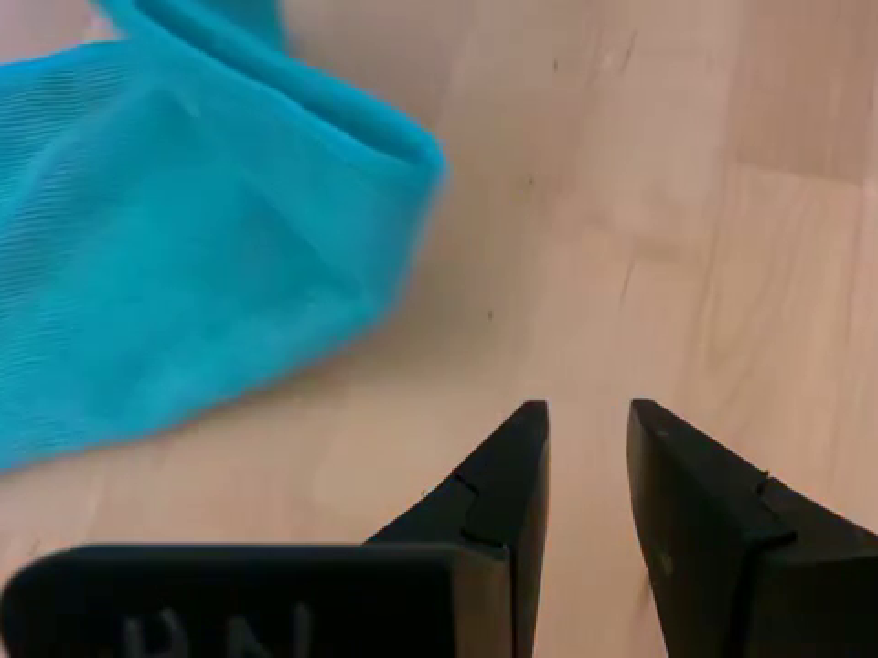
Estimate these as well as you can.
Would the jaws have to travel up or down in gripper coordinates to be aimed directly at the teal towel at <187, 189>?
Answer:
Move the gripper up.
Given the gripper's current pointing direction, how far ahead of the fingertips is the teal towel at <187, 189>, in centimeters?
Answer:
9.6 centimeters more.
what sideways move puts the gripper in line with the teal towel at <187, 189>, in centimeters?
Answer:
12.0 centimeters to the left.
